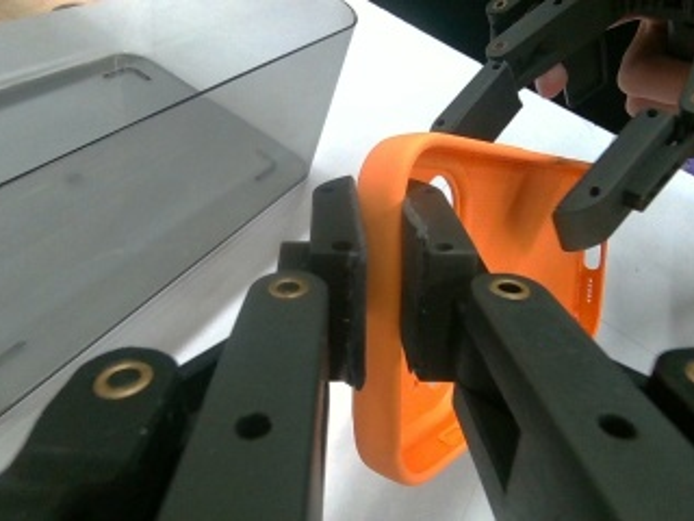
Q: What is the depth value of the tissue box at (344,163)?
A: not found
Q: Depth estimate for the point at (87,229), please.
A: about 14.6 centimeters
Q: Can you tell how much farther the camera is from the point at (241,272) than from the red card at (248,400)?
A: red card not visible
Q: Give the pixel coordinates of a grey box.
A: (74,194)
